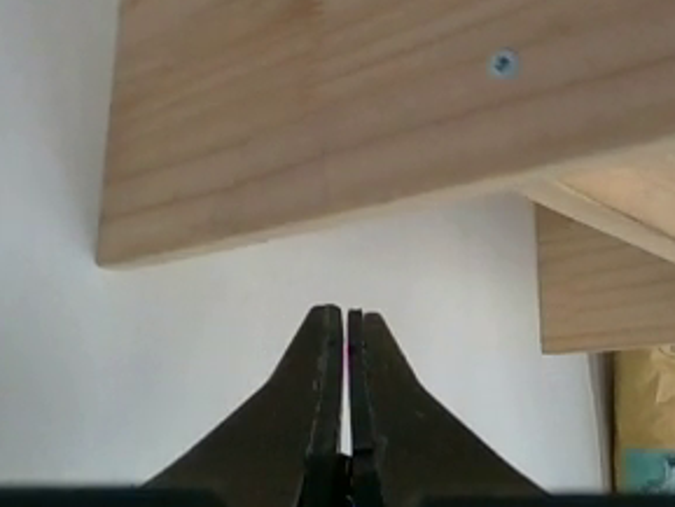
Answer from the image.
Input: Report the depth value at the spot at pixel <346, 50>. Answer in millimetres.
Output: 321 mm
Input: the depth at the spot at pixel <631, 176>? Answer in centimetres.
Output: 32.1 cm
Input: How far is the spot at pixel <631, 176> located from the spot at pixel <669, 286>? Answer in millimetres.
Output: 328 mm
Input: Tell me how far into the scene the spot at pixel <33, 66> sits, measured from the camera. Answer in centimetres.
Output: 39.1 cm
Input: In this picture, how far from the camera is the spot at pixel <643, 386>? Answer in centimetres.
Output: 70.5 cm
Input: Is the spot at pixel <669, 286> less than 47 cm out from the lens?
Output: no
